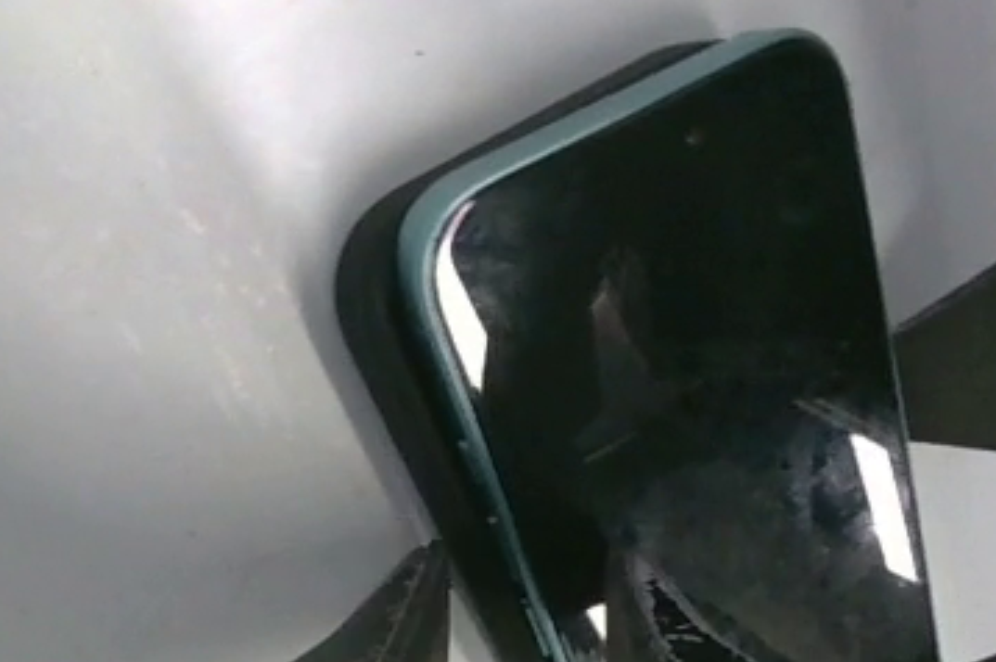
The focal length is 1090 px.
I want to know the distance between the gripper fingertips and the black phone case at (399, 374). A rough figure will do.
3 cm.

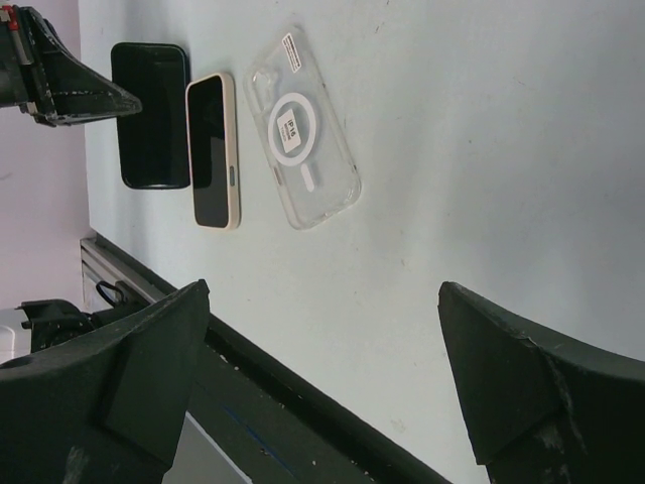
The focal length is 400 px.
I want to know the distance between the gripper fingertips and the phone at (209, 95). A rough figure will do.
31 cm.

